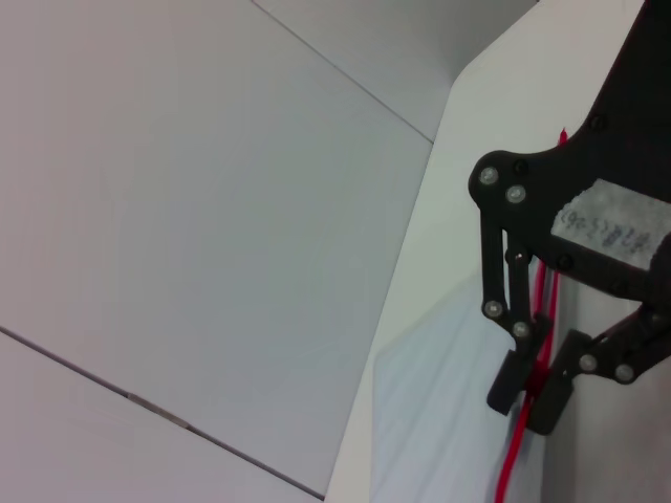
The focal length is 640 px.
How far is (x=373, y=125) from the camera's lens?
2.475ft

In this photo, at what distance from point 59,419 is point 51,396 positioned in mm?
17

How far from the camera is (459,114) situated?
2.628 ft

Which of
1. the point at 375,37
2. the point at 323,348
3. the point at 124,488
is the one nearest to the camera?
the point at 124,488

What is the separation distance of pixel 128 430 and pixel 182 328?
8.9 cm

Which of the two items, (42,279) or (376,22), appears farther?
(376,22)

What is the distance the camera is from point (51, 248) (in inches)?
18.91

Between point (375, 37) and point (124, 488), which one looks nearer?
point (124, 488)

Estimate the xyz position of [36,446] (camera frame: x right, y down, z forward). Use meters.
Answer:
(-0.190, 0.126, 0.421)

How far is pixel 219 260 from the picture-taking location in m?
0.557

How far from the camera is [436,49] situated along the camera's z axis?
90.0 cm

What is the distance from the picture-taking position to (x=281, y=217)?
617 millimetres

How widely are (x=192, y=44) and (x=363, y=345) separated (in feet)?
1.128

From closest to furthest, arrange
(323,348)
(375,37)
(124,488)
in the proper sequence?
(124,488)
(323,348)
(375,37)

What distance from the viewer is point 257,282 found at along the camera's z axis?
57.0 cm

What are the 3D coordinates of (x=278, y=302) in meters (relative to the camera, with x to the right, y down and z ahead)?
(-0.045, 0.043, 0.574)

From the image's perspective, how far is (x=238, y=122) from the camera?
25.08 inches

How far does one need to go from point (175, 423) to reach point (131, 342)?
0.228 feet

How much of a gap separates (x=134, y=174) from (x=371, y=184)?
0.877 ft

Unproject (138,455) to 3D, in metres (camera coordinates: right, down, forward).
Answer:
(-0.134, 0.142, 0.454)

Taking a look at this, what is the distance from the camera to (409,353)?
530 millimetres

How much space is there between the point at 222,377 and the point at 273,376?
4.6cm

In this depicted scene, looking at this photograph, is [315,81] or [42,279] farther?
[315,81]
